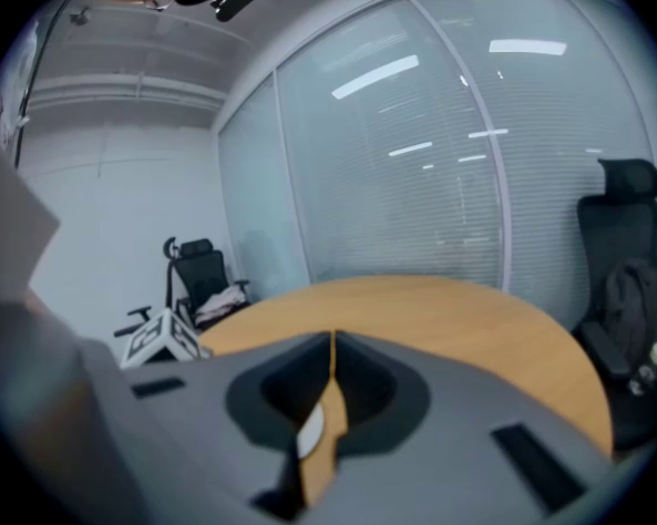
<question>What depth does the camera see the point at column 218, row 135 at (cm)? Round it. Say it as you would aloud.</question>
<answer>One hundred forty-three centimetres</answer>
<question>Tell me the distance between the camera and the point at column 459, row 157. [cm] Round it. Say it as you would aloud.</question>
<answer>Forty-nine centimetres</answer>
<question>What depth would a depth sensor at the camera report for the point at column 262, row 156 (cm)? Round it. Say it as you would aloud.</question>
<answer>One hundred eleven centimetres</answer>
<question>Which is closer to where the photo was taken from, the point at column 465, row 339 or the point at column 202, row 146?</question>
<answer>The point at column 465, row 339</answer>
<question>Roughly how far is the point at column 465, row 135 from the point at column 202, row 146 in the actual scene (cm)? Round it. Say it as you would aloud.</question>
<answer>Two hundred fifty-two centimetres</answer>
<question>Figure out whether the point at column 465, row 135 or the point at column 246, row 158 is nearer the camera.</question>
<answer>The point at column 465, row 135</answer>
